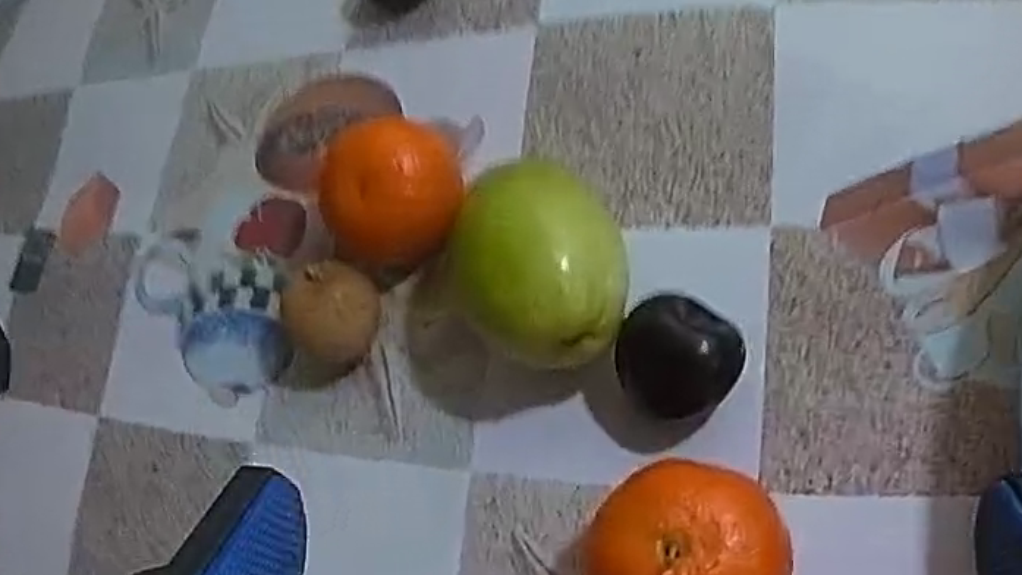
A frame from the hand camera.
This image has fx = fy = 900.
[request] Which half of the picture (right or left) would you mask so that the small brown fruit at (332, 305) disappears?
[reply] Left.
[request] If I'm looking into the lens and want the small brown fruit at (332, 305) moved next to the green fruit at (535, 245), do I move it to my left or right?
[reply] Left.
